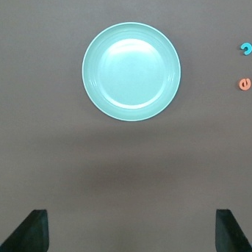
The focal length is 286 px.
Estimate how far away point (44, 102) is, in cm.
59.3
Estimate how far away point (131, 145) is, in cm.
62.1
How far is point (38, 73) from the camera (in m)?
0.58
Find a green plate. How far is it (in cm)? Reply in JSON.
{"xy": [131, 71], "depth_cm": 59.4}
